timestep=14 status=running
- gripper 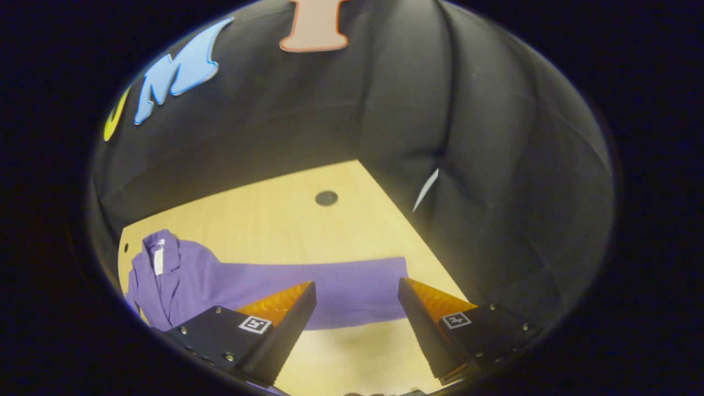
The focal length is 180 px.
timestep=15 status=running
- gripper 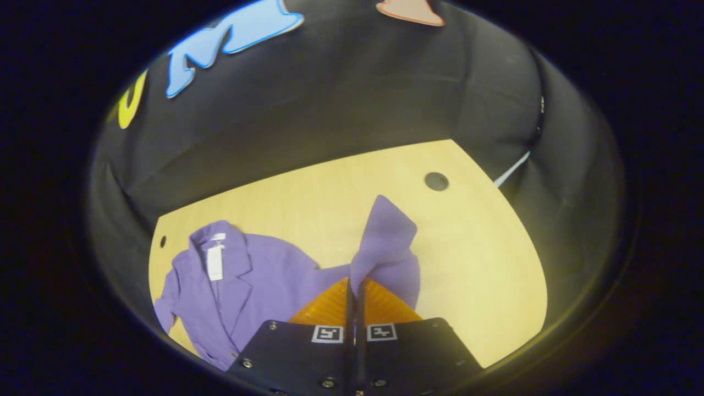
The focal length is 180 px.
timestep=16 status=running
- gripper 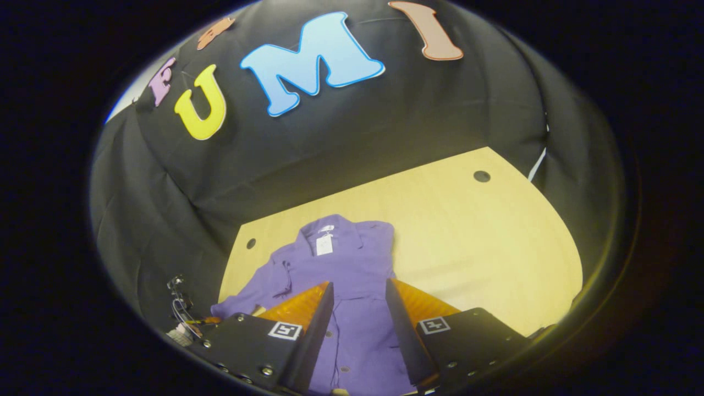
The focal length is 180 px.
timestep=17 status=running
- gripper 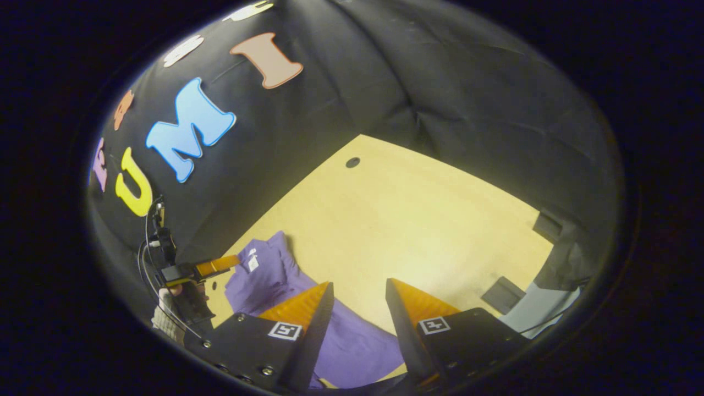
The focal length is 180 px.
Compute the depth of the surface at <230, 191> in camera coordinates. It's roughly 57.9 centimeters from the lens.
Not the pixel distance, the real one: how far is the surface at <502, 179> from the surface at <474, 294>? The distance is about 51.8 centimeters.
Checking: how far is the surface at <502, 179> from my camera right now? Roughly 47.1 centimeters from the viewpoint.
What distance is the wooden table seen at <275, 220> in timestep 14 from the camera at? I'd say 34.3 centimeters.
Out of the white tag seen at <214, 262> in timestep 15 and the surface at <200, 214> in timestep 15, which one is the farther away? The surface at <200, 214> in timestep 15 is farther.
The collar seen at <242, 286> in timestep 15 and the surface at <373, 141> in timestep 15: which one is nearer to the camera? The collar seen at <242, 286> in timestep 15 is closer to the camera.
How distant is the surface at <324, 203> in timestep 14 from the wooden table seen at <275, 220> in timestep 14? 11.4 centimeters or so.
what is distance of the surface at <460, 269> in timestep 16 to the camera 29.3 centimeters from the camera.
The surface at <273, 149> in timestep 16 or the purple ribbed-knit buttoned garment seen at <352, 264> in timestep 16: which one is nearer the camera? Going with the purple ribbed-knit buttoned garment seen at <352, 264> in timestep 16.
